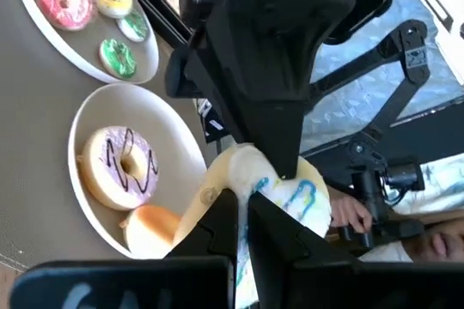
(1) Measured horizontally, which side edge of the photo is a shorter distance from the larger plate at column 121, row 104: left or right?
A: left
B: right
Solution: A: left
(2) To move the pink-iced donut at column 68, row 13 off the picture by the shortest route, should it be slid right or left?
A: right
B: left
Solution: B: left
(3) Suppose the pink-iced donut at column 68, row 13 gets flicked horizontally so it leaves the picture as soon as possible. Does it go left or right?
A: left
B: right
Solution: A: left
